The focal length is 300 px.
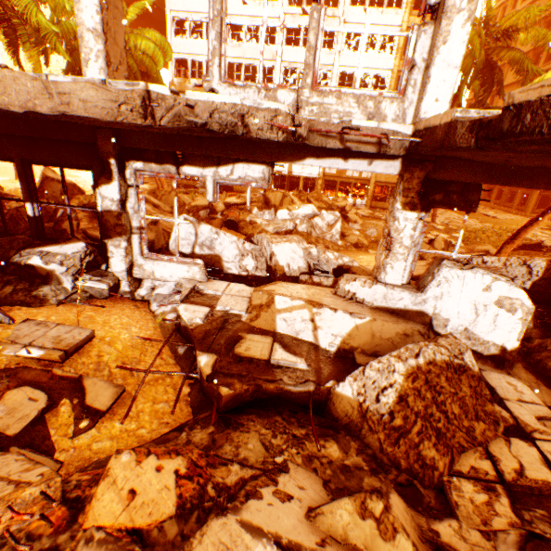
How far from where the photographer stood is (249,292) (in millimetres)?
5607

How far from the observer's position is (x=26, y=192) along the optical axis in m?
5.60

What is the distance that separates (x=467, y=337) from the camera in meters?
4.60

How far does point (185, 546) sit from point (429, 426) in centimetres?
233

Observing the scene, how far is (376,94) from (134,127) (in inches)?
134

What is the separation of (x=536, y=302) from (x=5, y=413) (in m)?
8.57

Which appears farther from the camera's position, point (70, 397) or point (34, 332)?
point (34, 332)

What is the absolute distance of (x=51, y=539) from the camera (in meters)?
2.01

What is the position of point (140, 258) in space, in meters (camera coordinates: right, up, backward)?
(-2.62, 0.33, -5.80)

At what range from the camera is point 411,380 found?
3.08 m

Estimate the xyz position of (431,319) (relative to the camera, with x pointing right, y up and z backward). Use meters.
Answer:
(2.48, -0.70, -4.65)

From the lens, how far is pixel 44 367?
12.5 feet

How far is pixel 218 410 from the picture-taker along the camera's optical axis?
340 cm

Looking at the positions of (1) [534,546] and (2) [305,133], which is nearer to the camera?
(1) [534,546]

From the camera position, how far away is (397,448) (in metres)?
2.83

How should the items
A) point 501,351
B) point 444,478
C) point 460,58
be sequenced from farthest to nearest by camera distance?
point 501,351, point 460,58, point 444,478

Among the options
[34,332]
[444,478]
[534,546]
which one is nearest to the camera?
[534,546]

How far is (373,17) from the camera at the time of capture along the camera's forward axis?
79.5 ft

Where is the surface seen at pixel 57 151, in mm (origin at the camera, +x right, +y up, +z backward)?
(-3787, 2157, -5242)

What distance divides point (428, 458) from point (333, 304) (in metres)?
2.60

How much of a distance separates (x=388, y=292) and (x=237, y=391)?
119 inches

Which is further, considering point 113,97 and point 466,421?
point 466,421

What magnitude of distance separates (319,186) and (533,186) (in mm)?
26107
